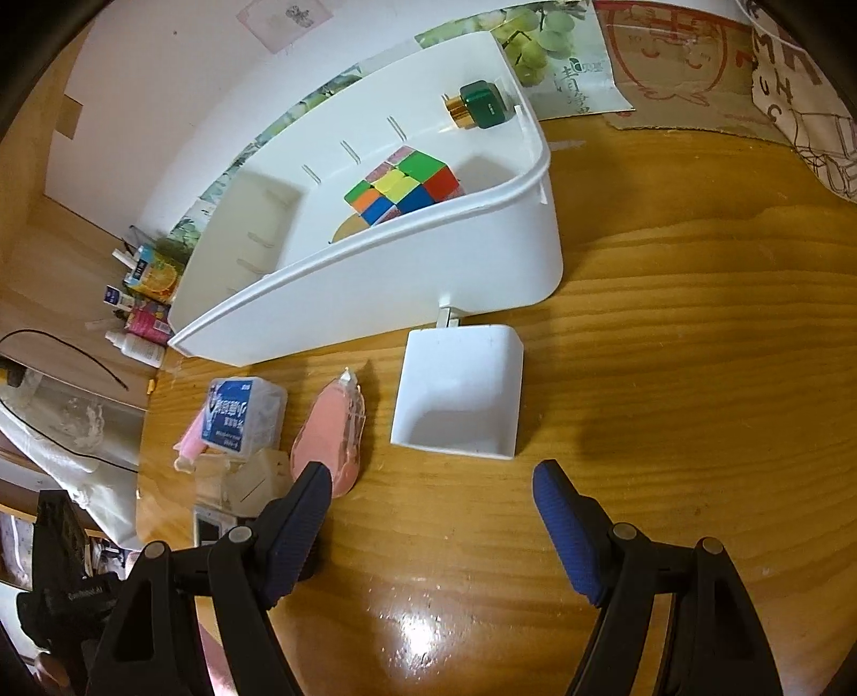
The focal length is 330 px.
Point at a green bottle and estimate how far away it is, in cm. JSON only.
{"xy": [480, 105], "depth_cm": 20.3}
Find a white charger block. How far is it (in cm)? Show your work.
Pixel: (458, 391)
Opposite edges: (451, 454), (469, 326)
Span in pixels = √((469 - 451)² + (454 - 326)²) = 129 px
Actual span ≈ 5.6 cm
Depth = focal length × actual span / span in pixels = 330 × 5.6 / 129 = 14.3 cm
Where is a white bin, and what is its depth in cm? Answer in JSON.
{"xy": [407, 279], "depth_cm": 13.9}
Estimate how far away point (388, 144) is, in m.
0.28
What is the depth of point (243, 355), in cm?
24.2
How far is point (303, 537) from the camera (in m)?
0.08
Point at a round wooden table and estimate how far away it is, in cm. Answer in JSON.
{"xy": [670, 322], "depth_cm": 13.1}
